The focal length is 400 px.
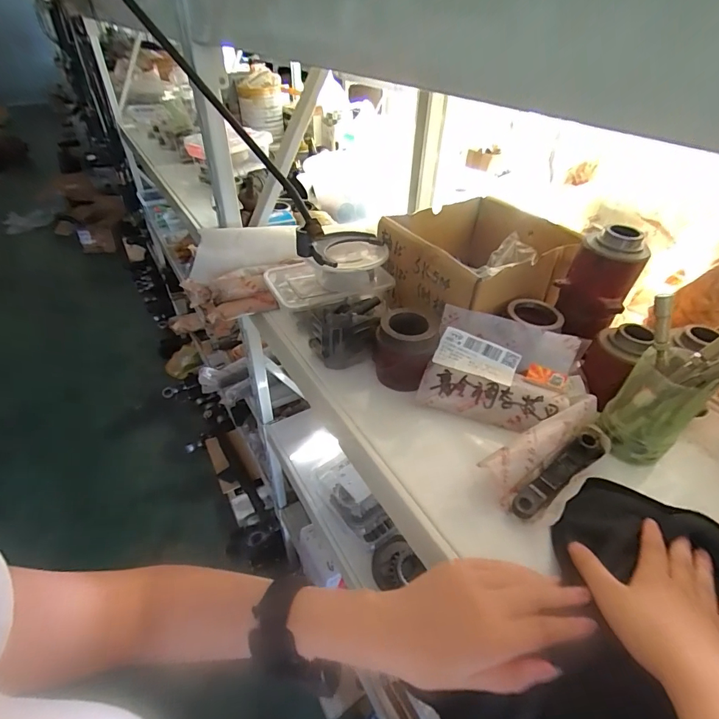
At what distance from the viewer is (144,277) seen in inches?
97.18

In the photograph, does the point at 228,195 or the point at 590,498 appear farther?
the point at 228,195

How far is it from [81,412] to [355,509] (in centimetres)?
172.2

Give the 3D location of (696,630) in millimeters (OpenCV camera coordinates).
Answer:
(203, 164, 244)

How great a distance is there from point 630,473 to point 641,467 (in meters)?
0.015

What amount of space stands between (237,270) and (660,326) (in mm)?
493

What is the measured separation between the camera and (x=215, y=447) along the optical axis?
56.77 inches

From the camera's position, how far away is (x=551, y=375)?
1.477ft

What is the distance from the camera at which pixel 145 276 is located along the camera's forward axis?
8.088 ft

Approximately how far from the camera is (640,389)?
0.393 metres

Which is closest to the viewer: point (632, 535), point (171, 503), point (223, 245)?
point (632, 535)

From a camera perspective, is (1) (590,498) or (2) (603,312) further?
(2) (603,312)

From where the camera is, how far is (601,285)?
0.466 meters

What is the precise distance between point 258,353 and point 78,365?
184.7cm

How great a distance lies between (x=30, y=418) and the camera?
183.4 cm

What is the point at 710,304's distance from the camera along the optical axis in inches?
19.66

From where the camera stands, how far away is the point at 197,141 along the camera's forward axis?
0.968 metres

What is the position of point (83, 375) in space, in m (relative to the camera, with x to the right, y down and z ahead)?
(-1.401, 0.082, 2.052)

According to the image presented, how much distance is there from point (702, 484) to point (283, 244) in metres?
0.579

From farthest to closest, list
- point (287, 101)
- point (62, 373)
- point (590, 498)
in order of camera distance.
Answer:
1. point (62, 373)
2. point (287, 101)
3. point (590, 498)

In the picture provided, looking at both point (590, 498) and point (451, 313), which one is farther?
point (451, 313)

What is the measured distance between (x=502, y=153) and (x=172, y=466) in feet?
7.480

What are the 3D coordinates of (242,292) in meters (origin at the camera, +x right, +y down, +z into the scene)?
(-0.165, -0.094, 0.571)
